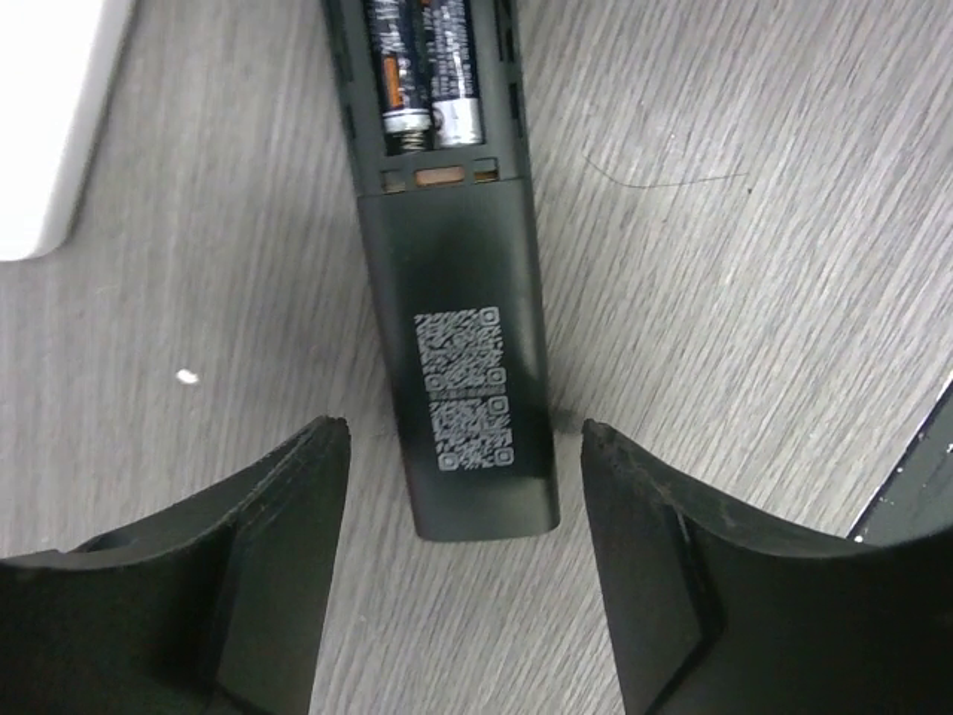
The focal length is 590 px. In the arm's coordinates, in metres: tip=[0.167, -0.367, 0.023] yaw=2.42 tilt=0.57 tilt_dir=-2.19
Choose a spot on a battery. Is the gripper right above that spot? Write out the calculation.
Battery: pixel (454, 93)
Where the gripper would land: (464, 432)
Offset right in the image ≈ -0.001 m
Offset up in the image ≈ 0.078 m
Image right, in the arm's axes = (cos(yaw), sin(yaw)) = (cos(2.42), sin(2.42)) = (-0.751, 0.661)
Image up, in the arm's axes = (-sin(yaw), cos(yaw)) = (-0.661, -0.751)
Move = offset right · image right + offset up · image up = -0.001 · (-0.751, 0.661) + 0.078 · (-0.661, -0.751) = (-0.051, -0.059) m
Goal = tip + move = (0.167, -0.367) + (-0.051, -0.059) = (0.116, -0.426) m
Distance to move = √((-0.051)² + (-0.059)²) = 0.078 m
Lined up (within 0.02 m)? 0.078 ≥ 0.02, so no
